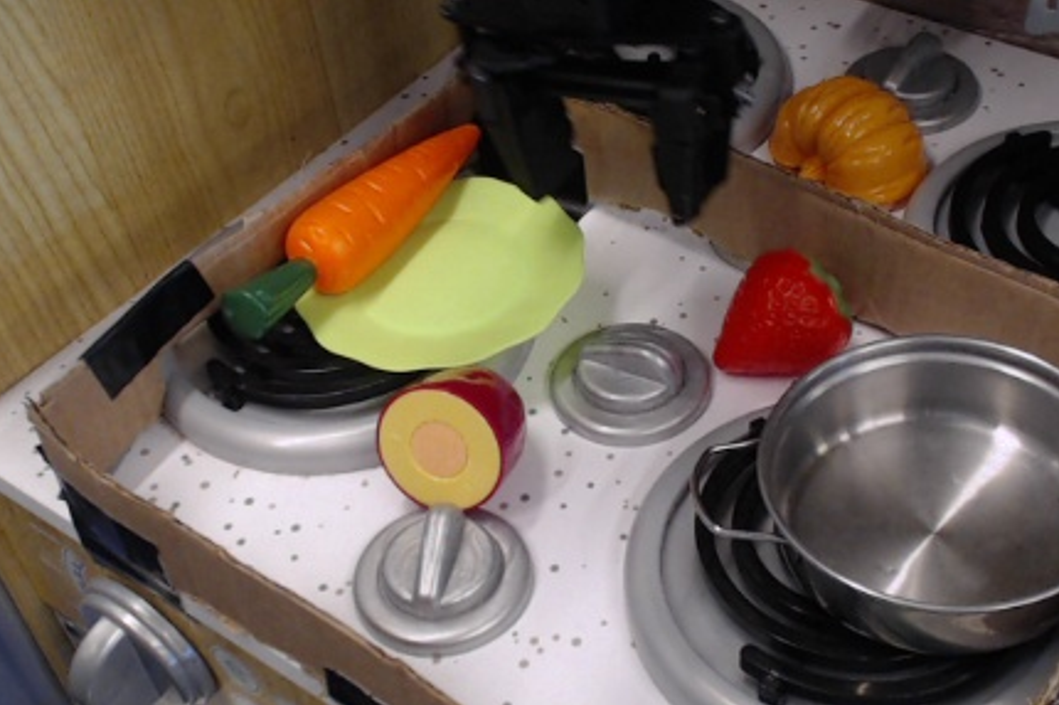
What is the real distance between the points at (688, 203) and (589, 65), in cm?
5.2
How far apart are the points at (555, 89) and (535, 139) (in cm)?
2.4
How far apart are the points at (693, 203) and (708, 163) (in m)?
0.018
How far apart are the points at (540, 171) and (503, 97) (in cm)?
3.4
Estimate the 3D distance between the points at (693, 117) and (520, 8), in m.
0.067
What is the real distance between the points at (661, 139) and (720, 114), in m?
0.019
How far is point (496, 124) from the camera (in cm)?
47.8
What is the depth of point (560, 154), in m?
0.502
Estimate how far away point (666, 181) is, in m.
0.458
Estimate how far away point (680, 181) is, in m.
0.455
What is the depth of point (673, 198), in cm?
46.2
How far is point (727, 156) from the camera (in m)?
0.471
